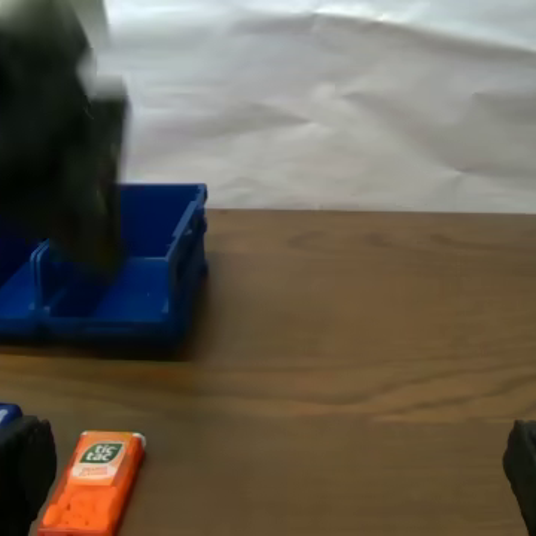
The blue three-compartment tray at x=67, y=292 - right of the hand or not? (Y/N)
N.
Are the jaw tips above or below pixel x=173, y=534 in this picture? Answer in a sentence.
In the picture, the jaw tips are above pixel x=173, y=534.
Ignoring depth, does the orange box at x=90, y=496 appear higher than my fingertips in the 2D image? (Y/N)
N.
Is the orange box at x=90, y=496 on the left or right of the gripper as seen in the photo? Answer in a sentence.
The side of the gripper that the orange box at x=90, y=496 is on is the left.
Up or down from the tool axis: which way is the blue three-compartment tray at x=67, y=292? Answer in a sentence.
In the gripper's own frame, the vertical direction toward the blue three-compartment tray at x=67, y=292 is down.
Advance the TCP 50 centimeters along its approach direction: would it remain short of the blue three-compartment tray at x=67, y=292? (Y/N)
N.
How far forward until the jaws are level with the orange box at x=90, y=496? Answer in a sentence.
Depth-wise, along the approach, the orange box at x=90, y=496 lies in front of the fingers by 9.3 centimeters.
